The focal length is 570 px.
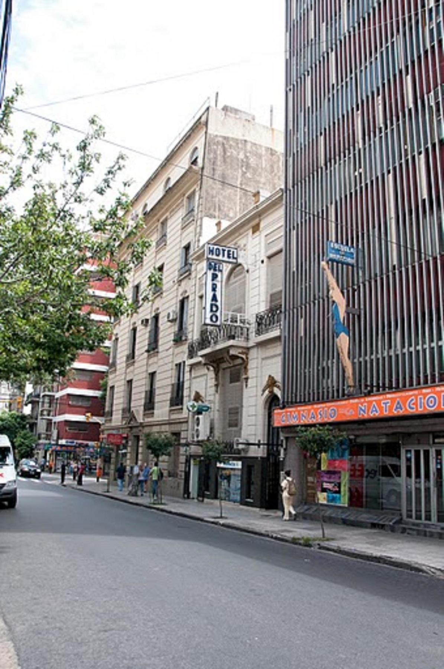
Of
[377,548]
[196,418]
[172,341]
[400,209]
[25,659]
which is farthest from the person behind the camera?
[172,341]

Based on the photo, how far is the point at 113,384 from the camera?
139 ft

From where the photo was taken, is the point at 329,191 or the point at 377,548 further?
the point at 329,191

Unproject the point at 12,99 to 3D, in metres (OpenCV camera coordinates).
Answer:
(-4.93, -5.53, 13.50)

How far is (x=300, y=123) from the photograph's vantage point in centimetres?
2350

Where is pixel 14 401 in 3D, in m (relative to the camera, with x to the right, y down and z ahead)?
(-26.65, 8.67, 73.88)

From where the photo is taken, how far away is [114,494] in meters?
29.7

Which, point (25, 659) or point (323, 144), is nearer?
point (25, 659)

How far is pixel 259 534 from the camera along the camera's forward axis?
606 inches

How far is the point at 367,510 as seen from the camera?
56.9ft

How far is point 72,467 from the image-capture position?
56.7 m

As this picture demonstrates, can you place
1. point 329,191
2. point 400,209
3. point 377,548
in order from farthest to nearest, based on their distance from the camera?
point 329,191, point 400,209, point 377,548

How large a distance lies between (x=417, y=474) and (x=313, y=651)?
11723 millimetres

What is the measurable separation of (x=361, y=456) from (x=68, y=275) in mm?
10416

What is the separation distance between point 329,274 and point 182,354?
13.7 meters

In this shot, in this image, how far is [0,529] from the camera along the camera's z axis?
12.7 meters

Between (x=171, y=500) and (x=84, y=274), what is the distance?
14.4 meters

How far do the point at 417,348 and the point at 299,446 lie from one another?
4.69m

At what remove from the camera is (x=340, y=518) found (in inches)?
692

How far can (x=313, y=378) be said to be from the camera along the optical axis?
65.1 ft

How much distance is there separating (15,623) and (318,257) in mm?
16826

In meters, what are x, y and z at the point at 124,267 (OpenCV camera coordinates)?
(-2.67, -1.84, 15.70)
